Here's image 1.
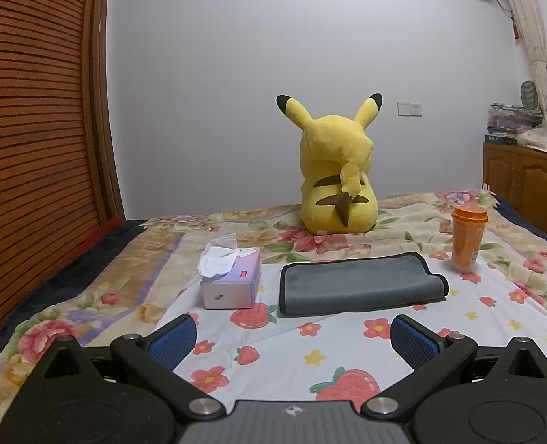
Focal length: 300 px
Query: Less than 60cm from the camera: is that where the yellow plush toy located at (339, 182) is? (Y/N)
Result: N
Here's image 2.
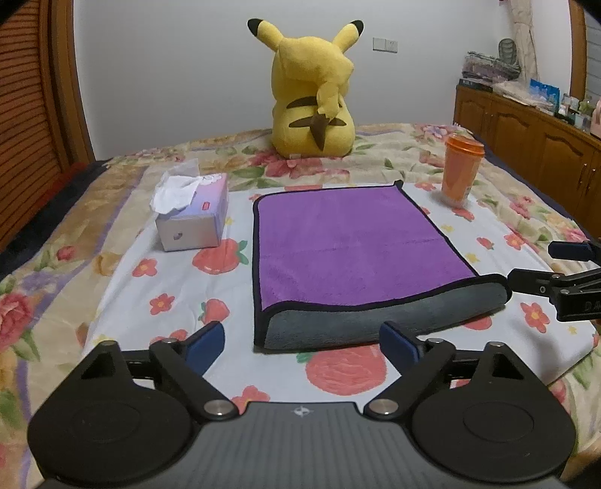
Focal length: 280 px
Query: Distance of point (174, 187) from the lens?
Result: 38.9cm
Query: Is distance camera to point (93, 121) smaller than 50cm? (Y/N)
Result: N
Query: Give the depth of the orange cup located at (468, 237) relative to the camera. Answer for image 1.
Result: 51.4cm
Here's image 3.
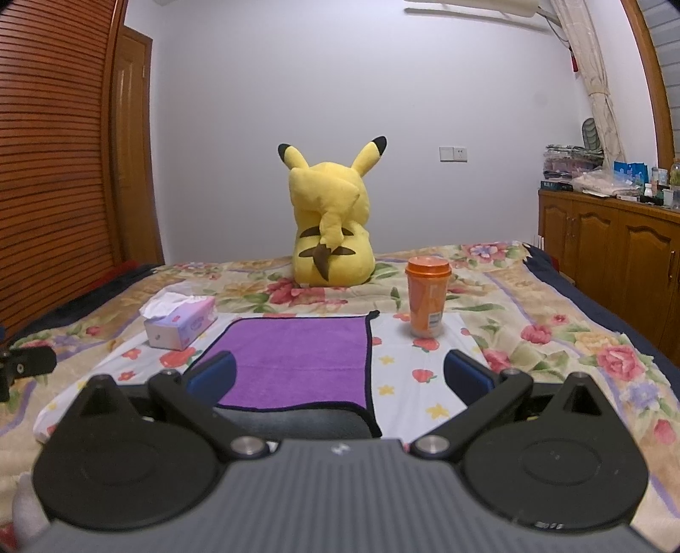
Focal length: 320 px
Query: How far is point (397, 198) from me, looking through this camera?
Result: 177.6cm
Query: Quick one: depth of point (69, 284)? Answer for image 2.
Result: 32.2cm
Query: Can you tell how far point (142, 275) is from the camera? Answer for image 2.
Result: 33.7cm
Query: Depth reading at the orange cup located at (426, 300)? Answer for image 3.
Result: 51.8cm
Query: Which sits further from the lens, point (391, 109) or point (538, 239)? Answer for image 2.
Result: Point (391, 109)
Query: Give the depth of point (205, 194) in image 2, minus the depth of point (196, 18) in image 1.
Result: -116.1cm
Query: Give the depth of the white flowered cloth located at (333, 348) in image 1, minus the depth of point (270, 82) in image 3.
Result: -121.4cm
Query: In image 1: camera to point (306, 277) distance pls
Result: 57.7cm
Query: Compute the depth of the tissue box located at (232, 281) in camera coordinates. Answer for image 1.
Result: 49.5cm
